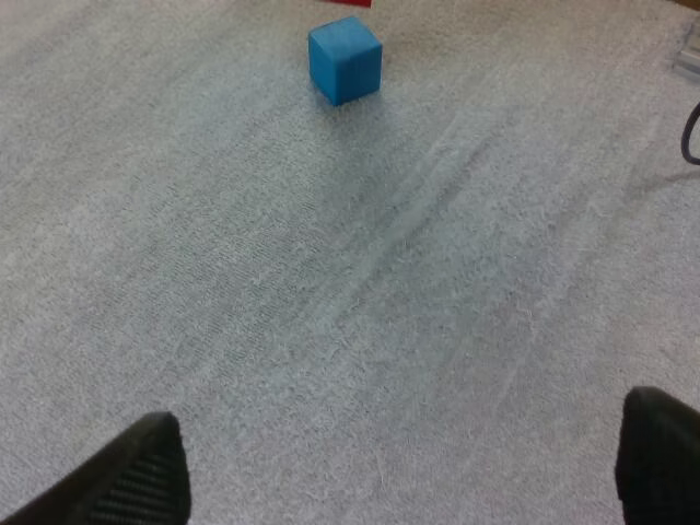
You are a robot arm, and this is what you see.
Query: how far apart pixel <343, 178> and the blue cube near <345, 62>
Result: 3.2 inches.
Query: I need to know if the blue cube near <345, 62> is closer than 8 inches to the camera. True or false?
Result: False.
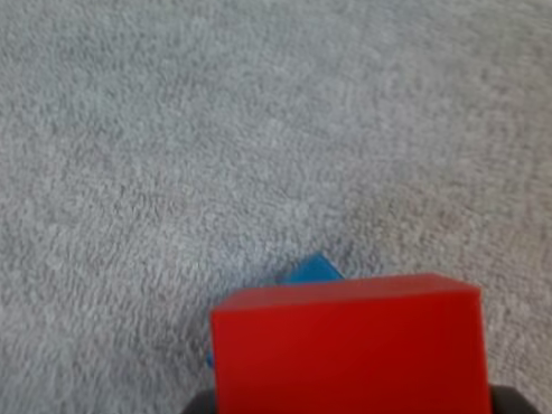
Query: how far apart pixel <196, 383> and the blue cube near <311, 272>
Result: 1.9 inches.
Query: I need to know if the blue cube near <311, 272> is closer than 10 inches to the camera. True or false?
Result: True.
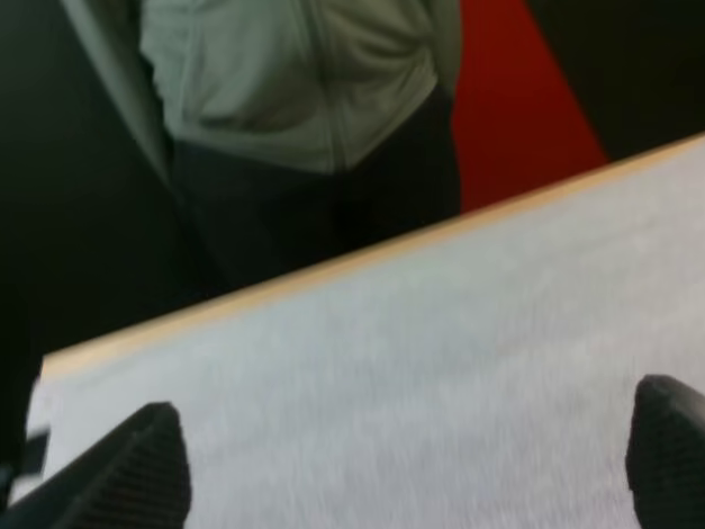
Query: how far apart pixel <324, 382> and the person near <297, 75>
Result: 13.6 inches.
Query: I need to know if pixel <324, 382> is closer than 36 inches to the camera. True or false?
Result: True.
